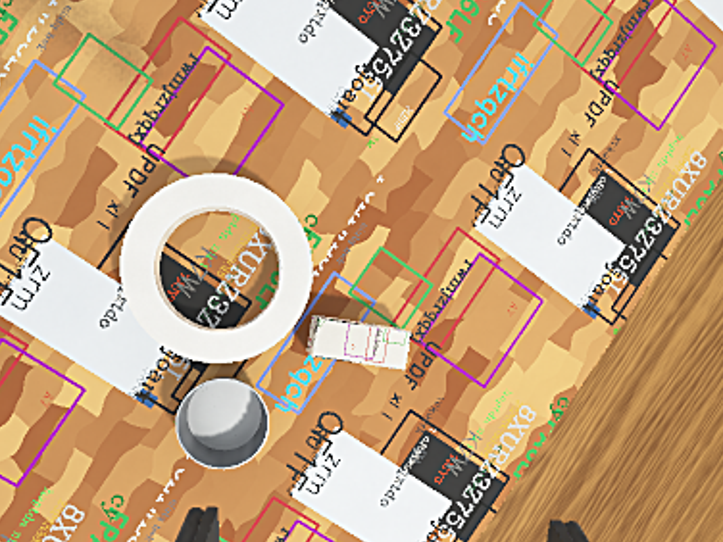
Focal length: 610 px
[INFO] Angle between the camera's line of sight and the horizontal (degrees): 79°
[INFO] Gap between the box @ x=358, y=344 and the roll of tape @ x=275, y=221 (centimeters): 0.9 centimeters
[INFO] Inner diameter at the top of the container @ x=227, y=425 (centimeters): 5.4 centimeters
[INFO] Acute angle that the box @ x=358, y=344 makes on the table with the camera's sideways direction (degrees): 9°
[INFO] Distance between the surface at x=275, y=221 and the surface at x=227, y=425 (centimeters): 13.6 centimeters
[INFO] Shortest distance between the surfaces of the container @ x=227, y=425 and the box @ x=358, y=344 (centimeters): 4.0 centimeters
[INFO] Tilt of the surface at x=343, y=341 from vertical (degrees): 90°
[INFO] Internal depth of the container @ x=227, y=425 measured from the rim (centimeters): 2.8 centimeters
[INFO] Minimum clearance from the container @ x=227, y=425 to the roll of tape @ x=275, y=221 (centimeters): 0.9 centimeters
